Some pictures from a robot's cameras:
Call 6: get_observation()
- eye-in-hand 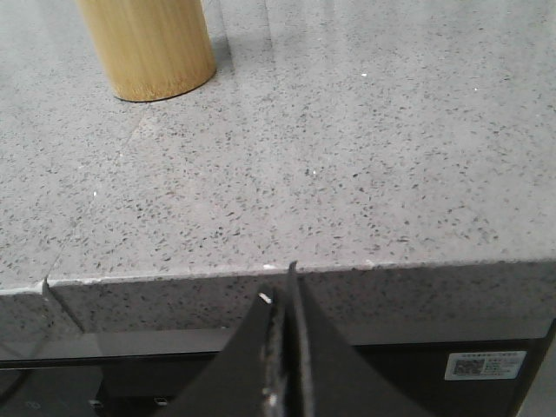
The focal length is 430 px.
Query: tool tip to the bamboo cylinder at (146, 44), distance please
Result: 22.5 cm
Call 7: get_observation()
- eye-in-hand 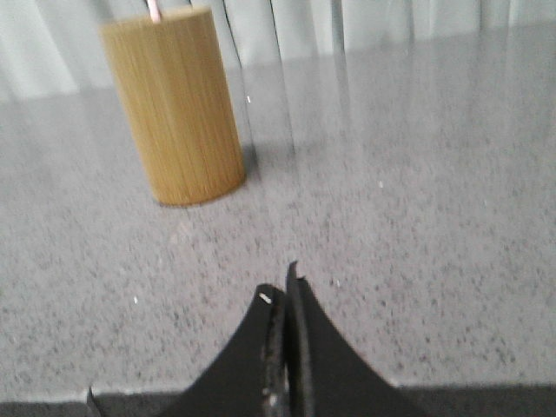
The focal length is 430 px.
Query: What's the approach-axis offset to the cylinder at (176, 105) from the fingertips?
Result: 20.1 cm
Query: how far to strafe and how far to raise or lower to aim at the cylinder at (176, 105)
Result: left 7.2 cm and up 2.7 cm
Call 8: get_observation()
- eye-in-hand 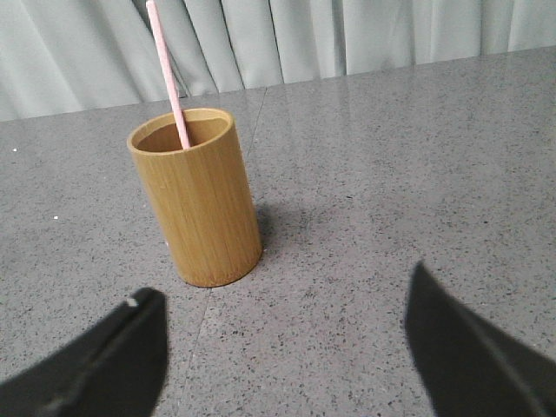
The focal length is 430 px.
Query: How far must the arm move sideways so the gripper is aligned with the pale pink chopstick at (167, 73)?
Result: left 8.9 cm
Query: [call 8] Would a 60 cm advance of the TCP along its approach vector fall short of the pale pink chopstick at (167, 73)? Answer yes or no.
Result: no
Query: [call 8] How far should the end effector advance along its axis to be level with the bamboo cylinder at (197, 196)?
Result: 19.6 cm
